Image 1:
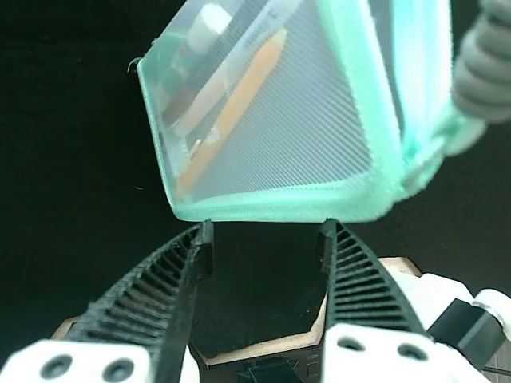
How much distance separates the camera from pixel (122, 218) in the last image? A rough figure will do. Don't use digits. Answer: thirty-three centimetres
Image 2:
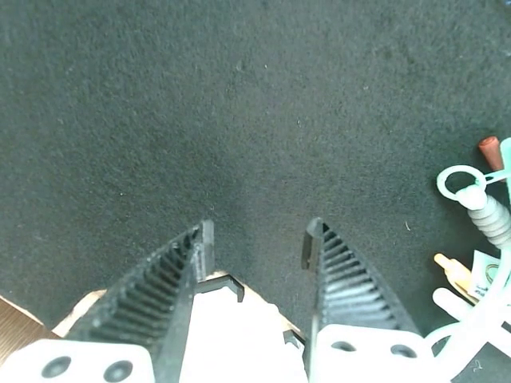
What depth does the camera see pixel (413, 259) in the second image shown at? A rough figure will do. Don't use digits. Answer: twenty centimetres
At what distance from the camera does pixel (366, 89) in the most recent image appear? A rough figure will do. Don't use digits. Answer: nineteen centimetres
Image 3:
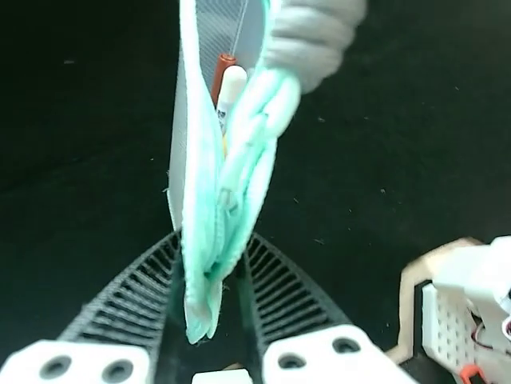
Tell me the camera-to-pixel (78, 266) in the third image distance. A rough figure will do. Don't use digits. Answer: thirty-four centimetres
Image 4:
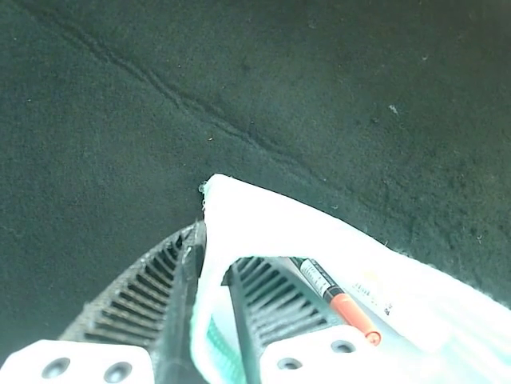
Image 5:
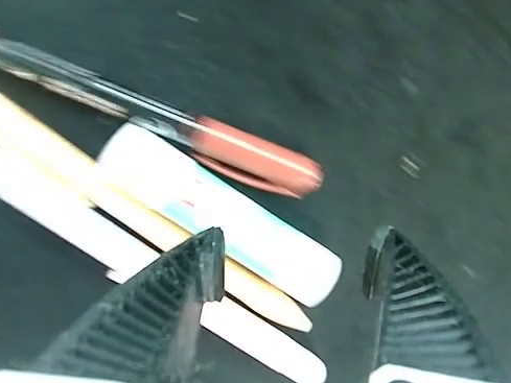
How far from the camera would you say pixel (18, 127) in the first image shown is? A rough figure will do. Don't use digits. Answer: thirty-five centimetres
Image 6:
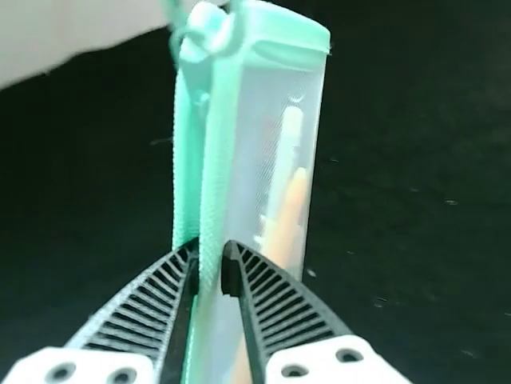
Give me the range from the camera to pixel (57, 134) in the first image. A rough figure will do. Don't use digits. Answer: thirty-five centimetres
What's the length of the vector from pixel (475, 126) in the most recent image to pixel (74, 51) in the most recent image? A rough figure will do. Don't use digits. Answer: thirty-seven centimetres
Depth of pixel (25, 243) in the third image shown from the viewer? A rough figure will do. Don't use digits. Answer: thirty-four centimetres
